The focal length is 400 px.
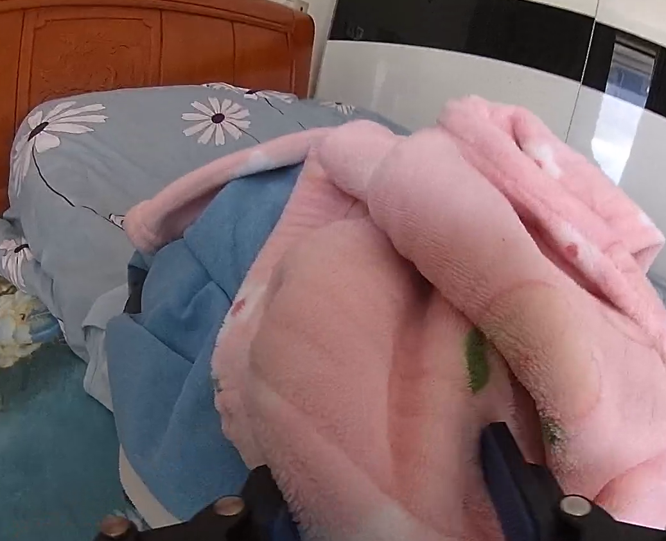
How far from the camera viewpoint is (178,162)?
25.66 inches

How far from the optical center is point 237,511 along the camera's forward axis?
7.5 centimetres

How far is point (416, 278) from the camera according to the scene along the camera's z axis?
0.120m

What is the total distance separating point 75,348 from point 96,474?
202 mm

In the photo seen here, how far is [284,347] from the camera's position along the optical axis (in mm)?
108

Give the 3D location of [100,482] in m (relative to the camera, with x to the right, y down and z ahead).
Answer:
(-0.223, 0.177, 0.277)

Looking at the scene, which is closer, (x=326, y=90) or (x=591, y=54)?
(x=591, y=54)

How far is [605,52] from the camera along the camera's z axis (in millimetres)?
1023

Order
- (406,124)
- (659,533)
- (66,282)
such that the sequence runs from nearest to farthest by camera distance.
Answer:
(659,533) < (66,282) < (406,124)

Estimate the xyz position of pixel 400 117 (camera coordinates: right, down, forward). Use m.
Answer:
(0.253, -0.634, 1.525)

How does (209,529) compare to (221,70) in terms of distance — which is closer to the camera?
(209,529)

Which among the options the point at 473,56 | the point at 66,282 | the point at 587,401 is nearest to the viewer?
the point at 587,401

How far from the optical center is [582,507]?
6.1 centimetres

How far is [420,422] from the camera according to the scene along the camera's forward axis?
0.327ft

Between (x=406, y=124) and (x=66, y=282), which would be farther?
(x=406, y=124)

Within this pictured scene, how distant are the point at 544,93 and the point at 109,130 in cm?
136.2

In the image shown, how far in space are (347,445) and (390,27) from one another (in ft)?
5.658

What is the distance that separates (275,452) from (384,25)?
1.744 meters

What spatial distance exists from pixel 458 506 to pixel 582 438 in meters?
0.039

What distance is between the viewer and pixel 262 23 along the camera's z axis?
3.656 ft

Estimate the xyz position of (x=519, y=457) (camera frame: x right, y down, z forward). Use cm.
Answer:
(4.6, 4.6, 8.2)

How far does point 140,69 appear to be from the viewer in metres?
0.809

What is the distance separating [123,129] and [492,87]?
1.256m
